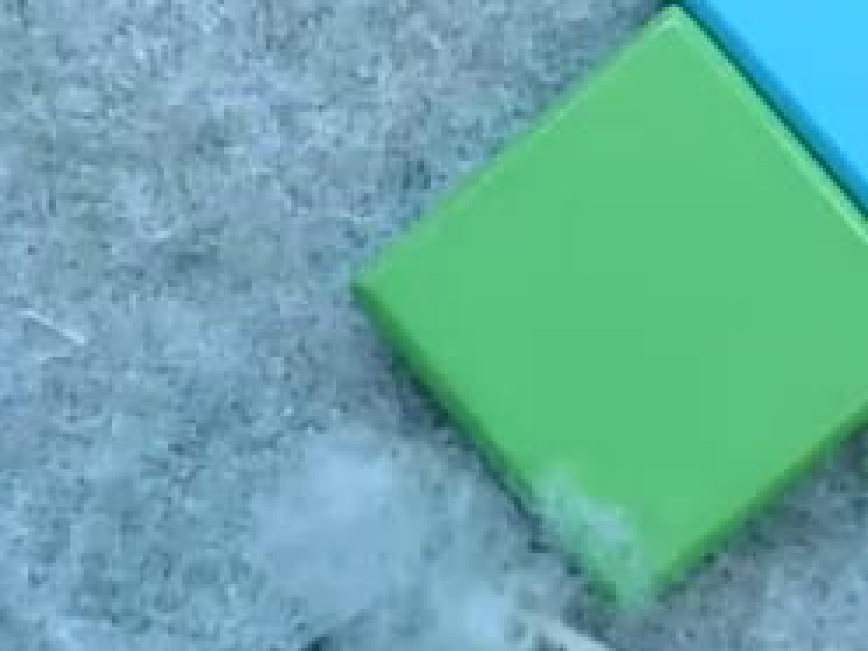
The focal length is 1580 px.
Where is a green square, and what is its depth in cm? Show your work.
Location: (652, 306)
Edges: (489, 452), (822, 168)
Size in the image = sqrt((822 - 489)^2 + (452 - 168)^2) = 438 px
True size ≈ 3.4 cm
Depth = focal length * true size / size in the image = 1580 * 3.4 / 438 = 12.3 cm
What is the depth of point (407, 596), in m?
0.12
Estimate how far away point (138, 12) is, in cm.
13.6
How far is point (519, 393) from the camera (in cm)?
12.1
